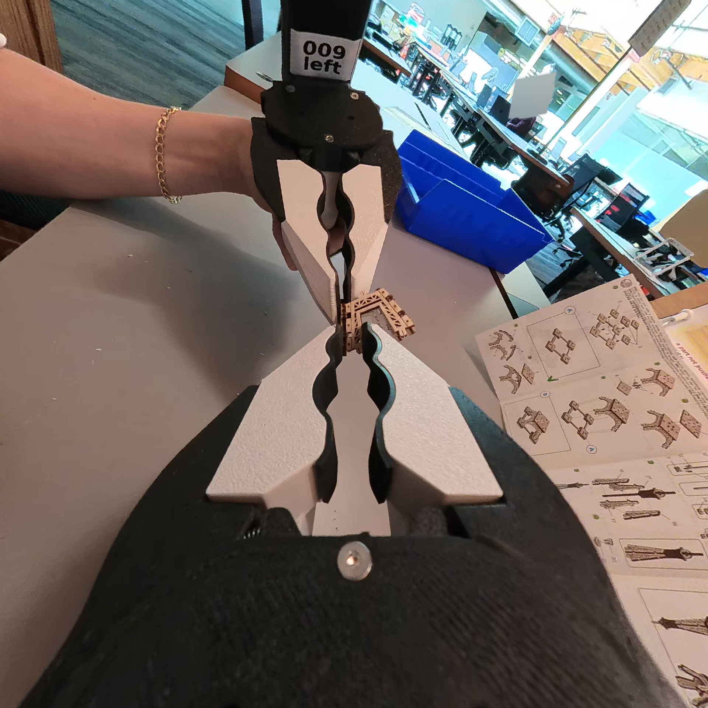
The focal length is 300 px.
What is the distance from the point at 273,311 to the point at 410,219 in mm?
346

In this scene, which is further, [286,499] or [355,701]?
[286,499]

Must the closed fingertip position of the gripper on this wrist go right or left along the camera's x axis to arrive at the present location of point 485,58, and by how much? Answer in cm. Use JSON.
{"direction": "right", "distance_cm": 206.3}

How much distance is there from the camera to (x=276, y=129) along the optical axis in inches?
6.70

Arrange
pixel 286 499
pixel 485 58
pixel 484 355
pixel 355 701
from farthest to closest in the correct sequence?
pixel 485 58 → pixel 484 355 → pixel 286 499 → pixel 355 701

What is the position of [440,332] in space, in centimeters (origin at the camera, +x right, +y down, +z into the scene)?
(11.4, -2.9, 39.3)

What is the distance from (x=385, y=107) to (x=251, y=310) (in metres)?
1.10

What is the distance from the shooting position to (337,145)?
177 millimetres

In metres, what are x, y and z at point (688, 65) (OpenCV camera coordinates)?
(4.784, -4.135, 4.251)

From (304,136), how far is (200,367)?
0.17 meters

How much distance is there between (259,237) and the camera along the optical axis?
0.34 m

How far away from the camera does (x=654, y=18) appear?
2.13m

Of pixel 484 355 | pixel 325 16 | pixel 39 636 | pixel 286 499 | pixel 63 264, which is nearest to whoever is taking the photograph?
pixel 286 499

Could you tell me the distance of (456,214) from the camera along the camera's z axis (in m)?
0.50

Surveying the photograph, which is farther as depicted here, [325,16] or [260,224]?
[260,224]

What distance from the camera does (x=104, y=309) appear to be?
21.1cm

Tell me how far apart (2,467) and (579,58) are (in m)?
7.37

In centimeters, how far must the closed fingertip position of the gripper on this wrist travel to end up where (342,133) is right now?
12.2

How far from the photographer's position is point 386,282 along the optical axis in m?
0.40

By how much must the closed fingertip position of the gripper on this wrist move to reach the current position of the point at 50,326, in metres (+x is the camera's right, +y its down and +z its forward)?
(-0.193, -0.003, 0.036)

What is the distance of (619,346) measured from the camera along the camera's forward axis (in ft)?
0.99

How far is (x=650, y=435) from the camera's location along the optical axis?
0.26 m

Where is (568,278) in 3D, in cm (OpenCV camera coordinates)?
(151.5, -53.1, 210.3)

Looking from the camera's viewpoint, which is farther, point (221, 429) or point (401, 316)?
point (401, 316)

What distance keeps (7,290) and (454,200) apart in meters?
0.52

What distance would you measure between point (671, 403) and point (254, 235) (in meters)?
0.44

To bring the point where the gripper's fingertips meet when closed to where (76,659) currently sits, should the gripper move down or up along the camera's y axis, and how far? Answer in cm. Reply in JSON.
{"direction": "down", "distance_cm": 5.8}
